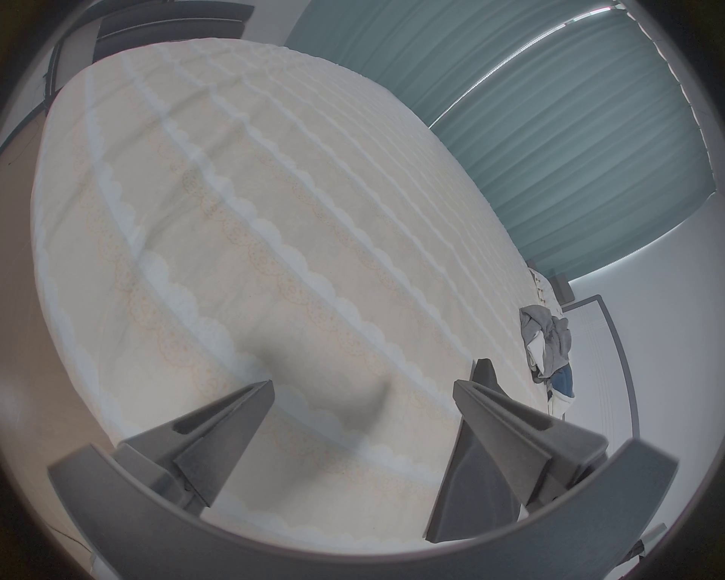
**Question:** Is the gap between the camera and the surface at [254, 372] smaller than 3.9 centimeters? Reply YES or NO.
**Answer:** NO

**Question:** how far away is the surface at [289, 367] from the camera in this shot
Answer in a sentence.
**Answer:** Measured from the camera, the surface at [289, 367] is 11.1 centimeters away.

**Question:** Which of these two is further from the camera: the surface at [301, 162], the surface at [305, 317]? Answer in a sentence.
**Answer:** Of the surface at [301, 162] and the surface at [305, 317], the one sitting further away is the surface at [301, 162].

**Question:** The surface at [342, 237] is how far from the camera? Answer in a sentence.
**Answer:** The surface at [342, 237] lies at roughly 18.0 centimeters from the camera.

**Question:** For this image, determine the depth of the surface at [492, 419]. Answer in a sentence.
**Answer:** The surface at [492, 419] appears at a camera distance of 5.3 centimeters.

**Question:** What is the distance between the camera and the surface at [271, 247]? Answer in a sentence.
**Answer:** The range from the camera to the surface at [271, 247] is 13.4 centimeters.

**Question:** What's the spatial distance between the surface at [492, 419] and the surface at [301, 162]? Answer in a sentence.
**Answer:** Taking depth into account, the surface at [492, 419] and the surface at [301, 162] are 25.3 centimeters apart.

